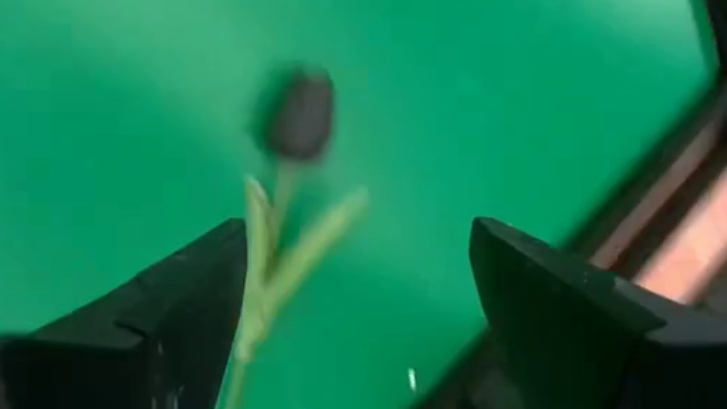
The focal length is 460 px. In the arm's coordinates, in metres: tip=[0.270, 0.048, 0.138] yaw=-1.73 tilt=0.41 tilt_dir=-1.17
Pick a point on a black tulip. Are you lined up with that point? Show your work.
Black tulip: pixel (298, 132)
Going straight down, the gripper lands at: (244, 157)
Error right in the image ≈ 0.024 m
Error up in the image ≈ 0.014 m
Image right, in the arm's axes = (cos(yaw), sin(yaw)) = (cos(-1.73), sin(-1.73)) = (-0.159, -0.987)
Image up, in the arm's axes = (-sin(yaw), cos(yaw)) = (0.987, -0.159)
Move = error right × image right + error up × image up = 0.024 × (-0.159, -0.987) + 0.014 × (0.987, -0.159) = (0.010, -0.026) m
Goal = tip + move = (0.270, 0.048) + (0.010, -0.026) = (0.280, 0.022) m
Distance to move = √(0.010² + (-0.026)²) = 0.028 m
Lined up (within 0.02 m)? 0.028 ≥ 0.02, so no
